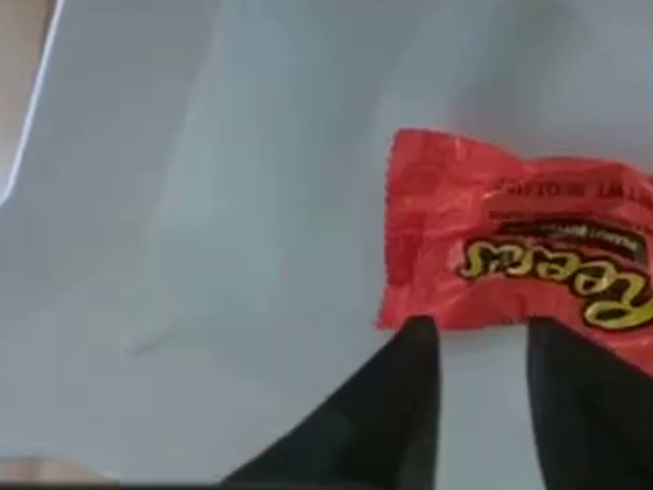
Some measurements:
Along the camera's viewing axis, the white bin near (273, 77) is 18.0 centimetres out.
Between the surface at (494, 245) and the surface at (203, 420), the one that comes first in depth is the surface at (494, 245).
By my estimate, the surface at (455, 474) is 17.6 centimetres from the camera.
The segment joining the white bin near (273, 77) and the surface at (391, 85) has a length of 3.3 centimetres.
